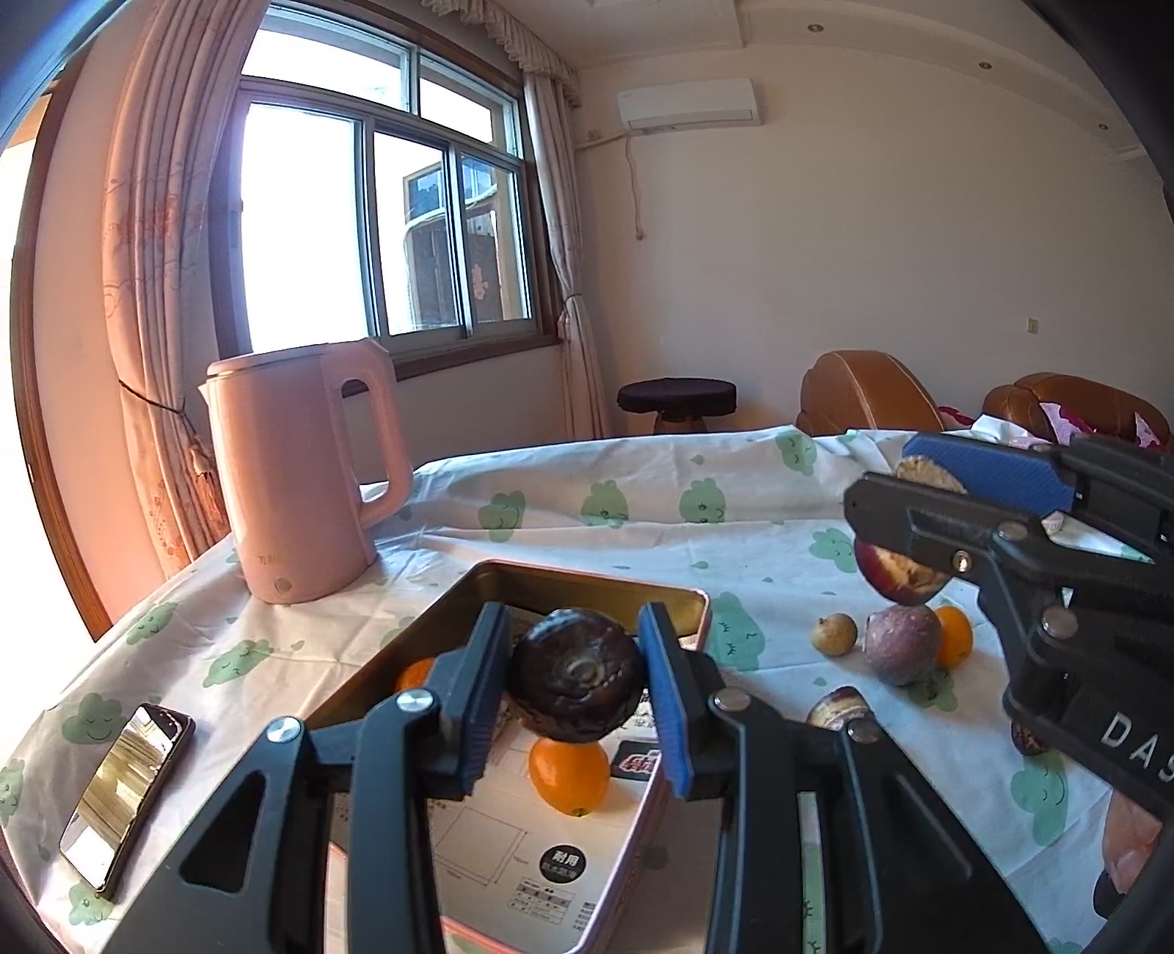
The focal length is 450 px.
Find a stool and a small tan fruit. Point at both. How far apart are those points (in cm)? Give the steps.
Stool: pixel (676, 400), depth: about 197.8 cm
Small tan fruit: pixel (835, 633), depth: about 21.9 cm
Offset in the image plane: about 62.6 cm
Depth offset = 197.8 - 21.9 = 175.9 cm
Total distance = sqrt(offset in the image plane^2 + depth offset^2) = sqrt(62.6^2 + 175.9^2) = 186.7 cm
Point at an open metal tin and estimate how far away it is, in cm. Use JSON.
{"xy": [588, 583], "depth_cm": 26.1}
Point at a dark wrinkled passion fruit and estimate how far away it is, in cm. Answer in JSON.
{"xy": [577, 679], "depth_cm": 10.1}
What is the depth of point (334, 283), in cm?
114.1
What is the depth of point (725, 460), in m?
0.420
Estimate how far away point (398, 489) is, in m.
0.377
